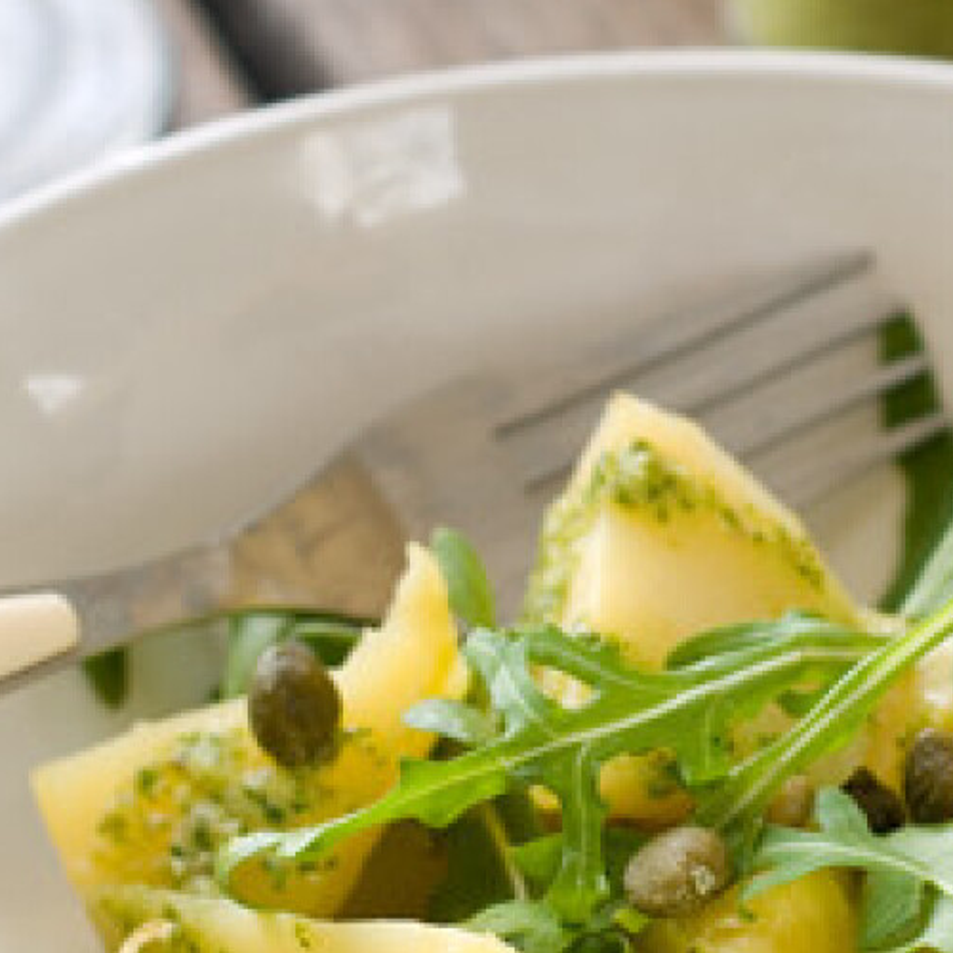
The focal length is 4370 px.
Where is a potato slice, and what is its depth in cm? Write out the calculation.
Position in the image: (239, 784)
Opposite edges: (63, 868), (460, 666)
Span in the image = √((460 - 63)² + (868 - 666)²) = 445 px
True span ≈ 4.0 cm
Depth = focal length × true span / span in the image = 4370 × 4.0 / 445 = 39.3 cm
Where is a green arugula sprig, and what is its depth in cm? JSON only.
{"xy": [637, 725], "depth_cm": 38.0}
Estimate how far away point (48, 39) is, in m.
0.60
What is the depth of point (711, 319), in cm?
45.4
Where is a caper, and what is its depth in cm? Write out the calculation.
Position in the image: (294, 706)
Opposite edges: (281, 643), (307, 765)
Span in the image = √((307 - 281)² + (765 - 643)²) = 125 px
True span ≈ 1.1 cm
Depth = focal length × true span / span in the image = 4370 × 1.1 / 125 = 38.5 cm
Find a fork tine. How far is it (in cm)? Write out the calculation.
Position in the image: (666, 347)
Opposite edges: (494, 427), (868, 252)
Span in the image = √((868 - 494)² + (427 - 252)²) = 413 px
True span ≈ 4.3 cm
Depth = focal length × true span / span in the image = 4370 × 4.3 / 413 = 45.5 cm
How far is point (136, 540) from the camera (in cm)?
43.8
